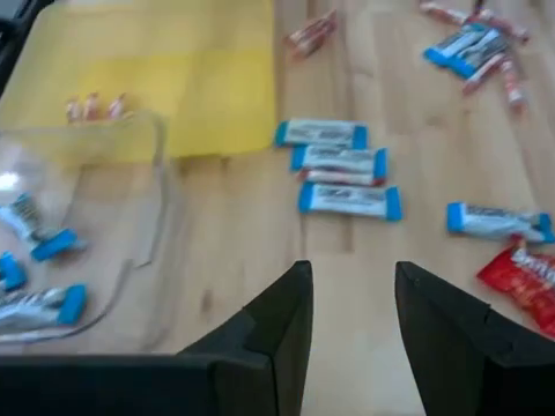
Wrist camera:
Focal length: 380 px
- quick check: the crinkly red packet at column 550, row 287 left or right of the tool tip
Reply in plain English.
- Right, as far as I can tell.
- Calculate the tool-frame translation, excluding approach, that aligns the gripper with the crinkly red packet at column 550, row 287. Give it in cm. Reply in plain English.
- Go 17.6 centimetres to the right and 10.6 centimetres down.
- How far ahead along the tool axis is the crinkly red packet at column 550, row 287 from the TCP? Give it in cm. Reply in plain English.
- Approx. 16.7 centimetres.
